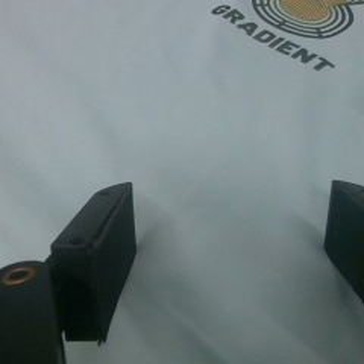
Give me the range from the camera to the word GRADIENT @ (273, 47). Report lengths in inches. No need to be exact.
About 7 inches

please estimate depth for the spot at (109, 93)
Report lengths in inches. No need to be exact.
About 6 inches

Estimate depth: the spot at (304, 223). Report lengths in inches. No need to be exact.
About 4 inches

